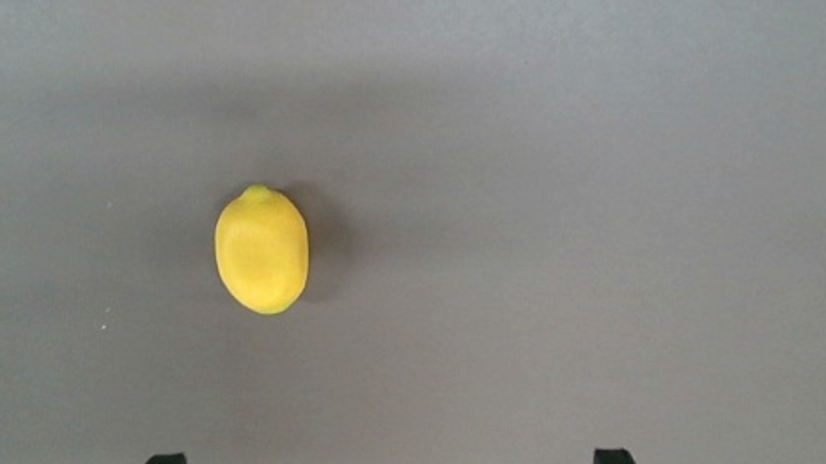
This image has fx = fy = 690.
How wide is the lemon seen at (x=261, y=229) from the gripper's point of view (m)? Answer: about 0.06 meters
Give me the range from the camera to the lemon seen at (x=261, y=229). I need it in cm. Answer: about 45 centimeters
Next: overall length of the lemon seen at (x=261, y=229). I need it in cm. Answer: about 9 centimeters
